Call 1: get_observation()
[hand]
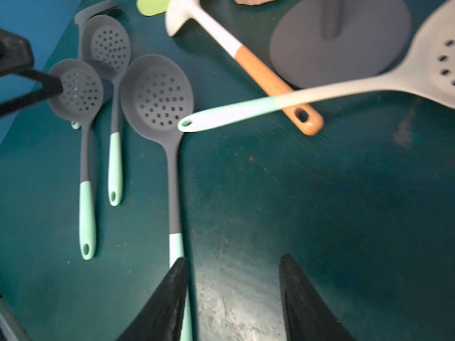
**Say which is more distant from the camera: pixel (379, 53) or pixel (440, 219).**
pixel (379, 53)

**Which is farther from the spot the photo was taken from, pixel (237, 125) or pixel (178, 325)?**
pixel (237, 125)

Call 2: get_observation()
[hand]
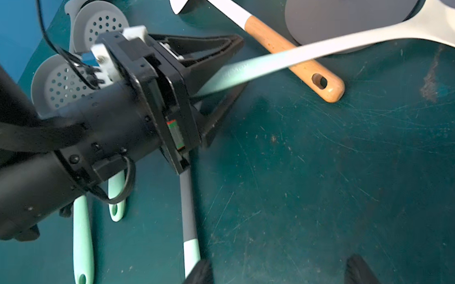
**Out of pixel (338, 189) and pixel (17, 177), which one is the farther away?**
pixel (338, 189)

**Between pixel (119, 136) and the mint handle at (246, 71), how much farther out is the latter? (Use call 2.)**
36 mm

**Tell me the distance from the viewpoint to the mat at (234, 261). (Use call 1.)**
193 mm

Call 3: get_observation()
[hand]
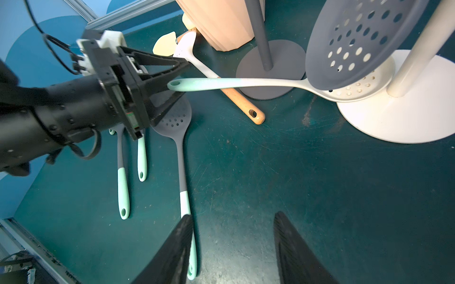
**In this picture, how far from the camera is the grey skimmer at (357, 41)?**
133 mm

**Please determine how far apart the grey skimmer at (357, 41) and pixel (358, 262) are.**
210 mm

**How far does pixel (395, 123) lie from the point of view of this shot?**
205 mm

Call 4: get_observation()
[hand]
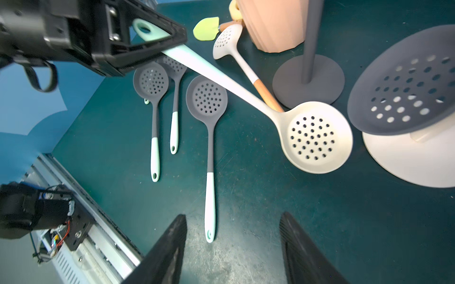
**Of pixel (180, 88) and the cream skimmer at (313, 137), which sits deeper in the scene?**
pixel (180, 88)

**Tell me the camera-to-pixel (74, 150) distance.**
525 mm

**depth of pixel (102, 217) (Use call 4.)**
387 mm

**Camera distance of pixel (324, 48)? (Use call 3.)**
168 mm

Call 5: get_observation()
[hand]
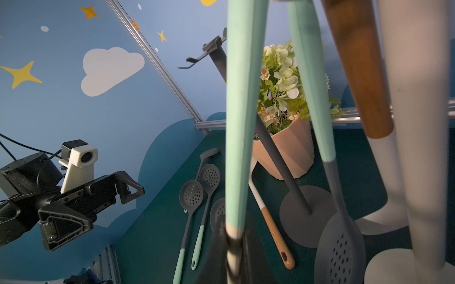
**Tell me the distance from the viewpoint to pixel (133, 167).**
808 mm

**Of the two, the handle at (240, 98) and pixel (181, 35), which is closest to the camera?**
the handle at (240, 98)

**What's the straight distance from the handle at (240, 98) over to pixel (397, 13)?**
86 mm

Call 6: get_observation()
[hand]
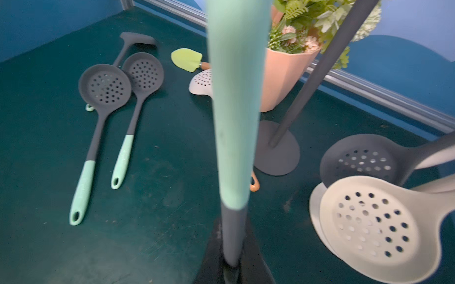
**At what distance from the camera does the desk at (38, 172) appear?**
308 mm

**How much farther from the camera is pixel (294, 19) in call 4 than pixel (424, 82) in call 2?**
123 mm

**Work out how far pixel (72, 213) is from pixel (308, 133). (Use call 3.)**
552 mm

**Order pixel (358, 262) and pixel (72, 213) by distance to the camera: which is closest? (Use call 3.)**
pixel (358, 262)

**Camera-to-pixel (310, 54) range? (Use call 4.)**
279 mm

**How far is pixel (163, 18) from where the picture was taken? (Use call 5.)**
653 mm

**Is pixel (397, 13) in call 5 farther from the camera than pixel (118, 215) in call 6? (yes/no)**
no

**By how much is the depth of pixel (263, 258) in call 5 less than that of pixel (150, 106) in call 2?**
121 mm

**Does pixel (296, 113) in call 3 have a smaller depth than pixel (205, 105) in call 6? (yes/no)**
yes

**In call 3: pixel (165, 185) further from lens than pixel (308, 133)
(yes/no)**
yes

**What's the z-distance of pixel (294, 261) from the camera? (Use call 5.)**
324 mm

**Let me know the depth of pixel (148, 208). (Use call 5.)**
791 mm

